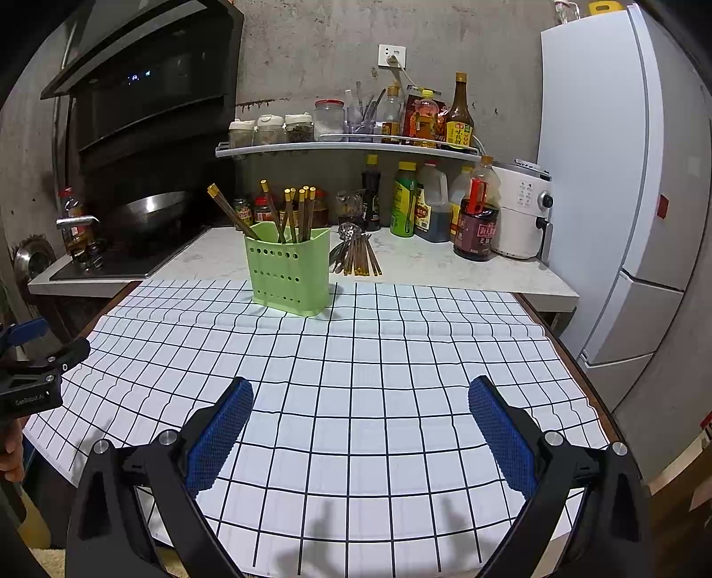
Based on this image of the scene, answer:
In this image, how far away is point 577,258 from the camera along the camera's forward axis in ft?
1.968

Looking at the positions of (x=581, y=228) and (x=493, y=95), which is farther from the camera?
(x=493, y=95)

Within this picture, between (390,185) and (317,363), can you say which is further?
(390,185)

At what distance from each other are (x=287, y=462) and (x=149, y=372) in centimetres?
25.5

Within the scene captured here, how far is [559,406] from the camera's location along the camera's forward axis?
0.944ft

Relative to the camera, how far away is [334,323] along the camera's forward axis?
0.434 metres

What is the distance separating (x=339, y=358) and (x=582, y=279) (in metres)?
0.706

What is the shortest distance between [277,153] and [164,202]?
48.0cm

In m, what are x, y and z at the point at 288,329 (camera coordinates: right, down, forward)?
(-0.111, 0.039, 0.417)

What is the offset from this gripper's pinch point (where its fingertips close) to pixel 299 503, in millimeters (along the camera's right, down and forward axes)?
(-57, 148, 72)

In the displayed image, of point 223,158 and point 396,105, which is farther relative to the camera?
point 223,158

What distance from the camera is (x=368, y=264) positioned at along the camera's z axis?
64.5 cm

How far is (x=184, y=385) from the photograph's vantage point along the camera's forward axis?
0.302 m

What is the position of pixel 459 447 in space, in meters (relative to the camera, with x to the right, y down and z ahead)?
(0.108, 0.156, 0.254)

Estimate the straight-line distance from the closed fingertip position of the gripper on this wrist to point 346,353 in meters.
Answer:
0.257

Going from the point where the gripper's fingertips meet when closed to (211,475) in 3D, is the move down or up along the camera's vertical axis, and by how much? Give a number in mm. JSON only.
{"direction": "down", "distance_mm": 18}

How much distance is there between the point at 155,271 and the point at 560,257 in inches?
46.69

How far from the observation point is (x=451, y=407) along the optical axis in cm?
30.2

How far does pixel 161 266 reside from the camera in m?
0.619

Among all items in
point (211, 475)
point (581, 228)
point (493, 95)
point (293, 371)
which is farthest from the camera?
point (493, 95)

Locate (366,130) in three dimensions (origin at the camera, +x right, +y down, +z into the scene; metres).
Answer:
(0.020, -0.494, 0.671)

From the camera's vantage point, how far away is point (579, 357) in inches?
23.18

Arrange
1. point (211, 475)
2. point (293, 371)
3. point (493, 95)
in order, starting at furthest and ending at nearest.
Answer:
point (493, 95) → point (293, 371) → point (211, 475)

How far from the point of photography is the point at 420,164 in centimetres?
76.8

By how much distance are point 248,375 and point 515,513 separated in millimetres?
360

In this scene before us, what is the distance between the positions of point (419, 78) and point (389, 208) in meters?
0.473

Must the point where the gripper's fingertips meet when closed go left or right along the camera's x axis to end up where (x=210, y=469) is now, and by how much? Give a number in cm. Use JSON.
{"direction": "left", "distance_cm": 4.8}
